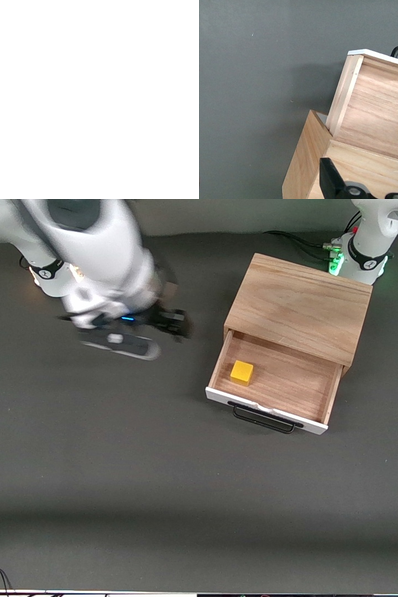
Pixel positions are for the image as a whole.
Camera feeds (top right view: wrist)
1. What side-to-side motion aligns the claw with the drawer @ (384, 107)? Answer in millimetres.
Best guess: 251 mm right.
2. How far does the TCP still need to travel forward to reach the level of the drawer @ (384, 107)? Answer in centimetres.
28.9 cm.
